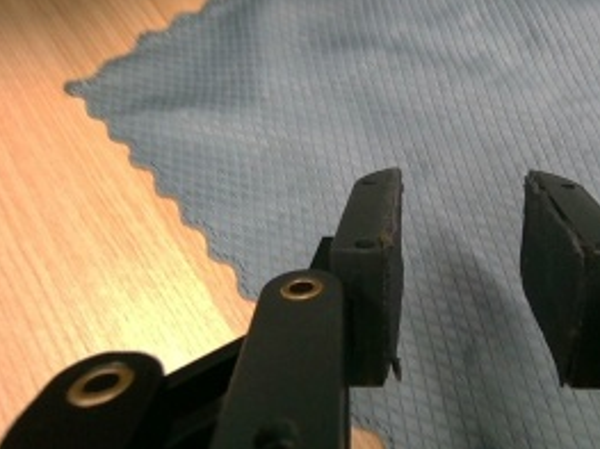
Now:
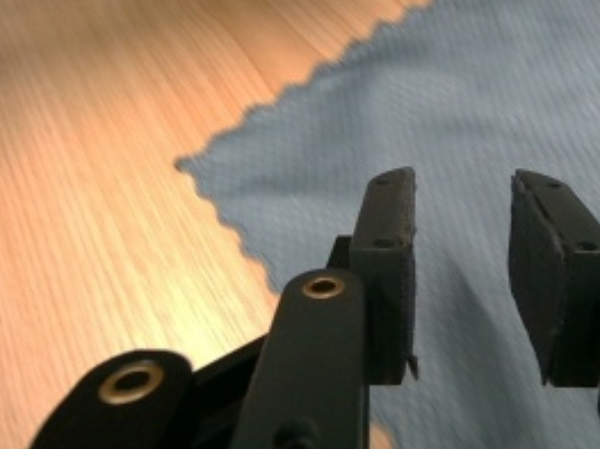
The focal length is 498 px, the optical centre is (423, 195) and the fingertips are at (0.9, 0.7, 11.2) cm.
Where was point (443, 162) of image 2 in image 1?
[331, 74]
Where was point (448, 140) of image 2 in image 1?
[334, 54]
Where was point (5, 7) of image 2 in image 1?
out of view
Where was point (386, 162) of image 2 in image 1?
[273, 77]
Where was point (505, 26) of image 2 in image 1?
out of view
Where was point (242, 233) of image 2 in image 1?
[132, 146]
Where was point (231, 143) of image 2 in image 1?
[123, 67]
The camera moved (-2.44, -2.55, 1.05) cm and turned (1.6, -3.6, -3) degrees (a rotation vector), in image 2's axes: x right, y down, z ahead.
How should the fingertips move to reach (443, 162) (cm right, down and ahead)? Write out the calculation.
In image 1: (331, 74)
Lens distortion: small
With the camera's turn undone = (331, 74) rotated by (-1.6, 3.6, 3) degrees = (369, 86)
Shift in y = 86 - 162 = -76 px
Pixels from centre = 86 - 195 = -109 px
Depth = (focal length * move down - pixels from centre * move ahead) / shift = (498 * (-2.55) - (-109) * 1.05) / (-76) = (-1269.9 - (-114.45)) / (-76) = -1155.45 / (-76) = 15.2 cm
Right of the camera = (x - centre x) * depth / focal length = (443 - 423) * 15.2 / 498 = 0.6 cm
Down from the camera = (y - centre y) * depth / focal length = (162 - 195) * 15.2 / 498 = -1.0 cm
Offset = (right, down, depth) - fingertips = (0.6, -1.0, 15.2) - (0.9, 0.7, 11.2) = (-0.3, -1.7, 4.0) cm
Between the fingers? no
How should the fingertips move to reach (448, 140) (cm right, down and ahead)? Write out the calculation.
In image 1: (334, 54)
Lens distortion: small
With the camera's turn undone = (334, 54) rotated by (-1.6, 3.6, 3) degrees = (373, 66)
Shift in x = 373 - 448 = -75 px
Pixels from centre = 373 - 423 = -50 px
Depth = (focal length * move right - pixels from centre * move ahead) / shift = (498 * (-2.44) - (-50) * 1.05) / (-75) = (-1215.12 - (-52.5)) / (-75) = -1162.62 / (-75) = 15.5 cm
Right of the camera = (x - centre x) * depth / focal length = (448 - 423) * 15.5 / 498 = 0.8 cm
Down from the camera = (y - centre y) * depth / focal length = (140 - 195) * 15.5 / 498 = -1.7 cm
Offset = (right, down, depth) - fingertips = (0.8, -1.7, 15.5) - (0.9, 0.7, 11.2) = (-0.1, -2.4, 4.3) cm
Between the fingers? no
